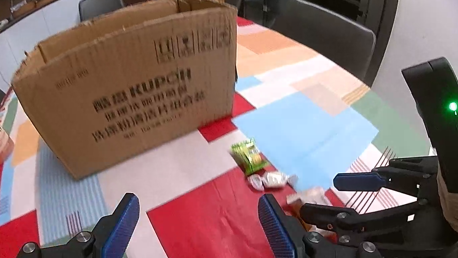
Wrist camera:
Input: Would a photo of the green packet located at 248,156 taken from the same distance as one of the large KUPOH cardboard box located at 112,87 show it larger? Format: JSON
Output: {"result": "no"}
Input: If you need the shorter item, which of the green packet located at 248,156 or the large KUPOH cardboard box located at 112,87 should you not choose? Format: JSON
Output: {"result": "the large KUPOH cardboard box"}
